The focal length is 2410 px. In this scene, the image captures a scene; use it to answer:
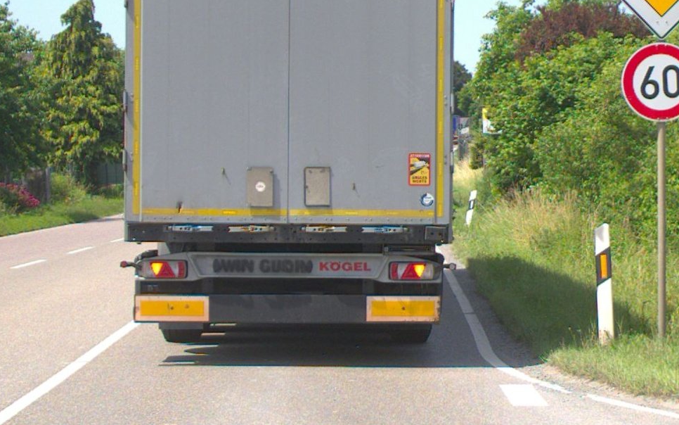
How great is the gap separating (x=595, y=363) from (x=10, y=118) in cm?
5196

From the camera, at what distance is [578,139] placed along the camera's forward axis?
48.6 metres

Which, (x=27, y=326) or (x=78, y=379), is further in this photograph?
(x=27, y=326)

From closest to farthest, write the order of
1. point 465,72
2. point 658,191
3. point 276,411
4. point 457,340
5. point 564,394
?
point 276,411 → point 564,394 → point 465,72 → point 457,340 → point 658,191

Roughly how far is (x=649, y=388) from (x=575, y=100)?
39.5 meters

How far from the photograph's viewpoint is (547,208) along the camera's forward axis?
52.5m

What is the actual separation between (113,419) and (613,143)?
28.3 metres

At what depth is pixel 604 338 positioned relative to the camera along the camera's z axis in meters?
18.9

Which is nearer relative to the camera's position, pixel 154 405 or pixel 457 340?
pixel 154 405

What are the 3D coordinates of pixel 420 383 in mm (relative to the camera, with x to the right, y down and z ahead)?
(597, 1249, 17680)

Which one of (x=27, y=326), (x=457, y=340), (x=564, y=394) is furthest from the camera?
(x=27, y=326)

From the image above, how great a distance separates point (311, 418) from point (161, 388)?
2.27 m

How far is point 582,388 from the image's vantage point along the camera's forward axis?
1709 cm

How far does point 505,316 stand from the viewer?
81.1 ft

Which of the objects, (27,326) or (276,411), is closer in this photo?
(276,411)

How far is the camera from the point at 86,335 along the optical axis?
21933mm

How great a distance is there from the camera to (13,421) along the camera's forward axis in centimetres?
1466

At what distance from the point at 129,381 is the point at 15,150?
52.0m

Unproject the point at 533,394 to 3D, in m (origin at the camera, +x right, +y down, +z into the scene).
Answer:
(1.34, 1.24, 16.58)

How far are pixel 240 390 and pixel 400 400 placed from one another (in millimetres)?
1347

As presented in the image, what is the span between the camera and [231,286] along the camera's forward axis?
734 inches

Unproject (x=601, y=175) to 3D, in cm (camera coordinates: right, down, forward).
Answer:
(527, -73, 4843)

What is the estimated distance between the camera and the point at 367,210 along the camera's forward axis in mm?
18169
